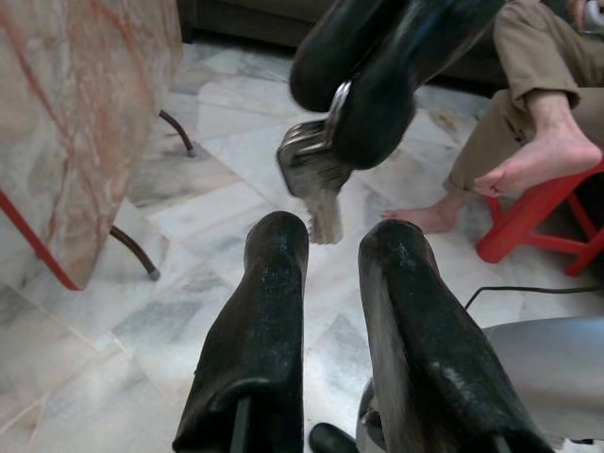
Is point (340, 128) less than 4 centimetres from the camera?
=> no
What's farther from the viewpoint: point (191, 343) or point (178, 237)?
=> point (178, 237)
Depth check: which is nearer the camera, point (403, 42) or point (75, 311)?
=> point (403, 42)
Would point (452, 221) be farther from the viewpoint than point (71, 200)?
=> yes
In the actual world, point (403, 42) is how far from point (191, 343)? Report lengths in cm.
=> 87.0 centimetres
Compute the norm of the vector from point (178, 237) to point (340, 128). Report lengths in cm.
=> 99.7 centimetres
